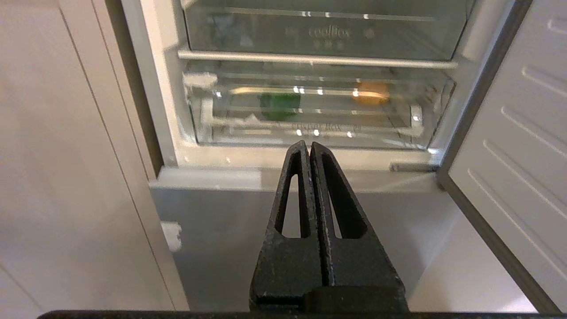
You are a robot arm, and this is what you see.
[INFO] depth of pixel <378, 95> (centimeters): 50.3
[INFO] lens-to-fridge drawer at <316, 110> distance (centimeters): 51.6
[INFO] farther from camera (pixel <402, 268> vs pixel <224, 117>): pixel <402, 268>
